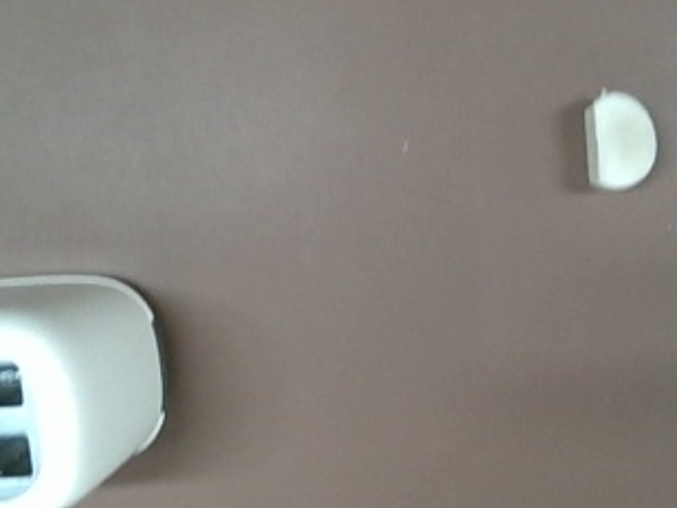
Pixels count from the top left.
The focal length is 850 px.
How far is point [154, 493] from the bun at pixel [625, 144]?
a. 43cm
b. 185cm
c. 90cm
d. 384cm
a. 43cm
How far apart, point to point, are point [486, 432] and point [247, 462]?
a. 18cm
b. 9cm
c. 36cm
a. 18cm
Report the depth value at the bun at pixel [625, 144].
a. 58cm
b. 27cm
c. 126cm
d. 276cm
a. 58cm
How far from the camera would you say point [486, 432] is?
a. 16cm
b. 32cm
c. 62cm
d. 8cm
c. 62cm
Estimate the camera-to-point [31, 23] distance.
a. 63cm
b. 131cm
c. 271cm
a. 63cm
